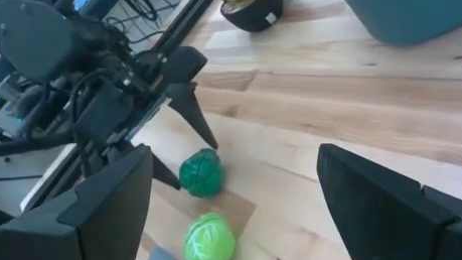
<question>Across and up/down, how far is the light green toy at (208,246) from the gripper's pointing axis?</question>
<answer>To center the light green toy at (208,246) on the tool axis, the gripper moves 0.7 cm to the left and 16.0 cm down.</answer>
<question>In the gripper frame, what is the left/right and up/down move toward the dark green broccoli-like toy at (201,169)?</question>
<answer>Translate 1.4 cm to the left and 13.8 cm down.</answer>
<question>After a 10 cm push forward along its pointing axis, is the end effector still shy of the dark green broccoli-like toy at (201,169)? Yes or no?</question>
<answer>yes</answer>
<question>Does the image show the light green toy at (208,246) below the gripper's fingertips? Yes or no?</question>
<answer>Yes.</answer>
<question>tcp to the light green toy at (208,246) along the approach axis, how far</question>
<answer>About 12.2 cm.</answer>
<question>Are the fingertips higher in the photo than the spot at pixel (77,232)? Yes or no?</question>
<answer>Yes.</answer>
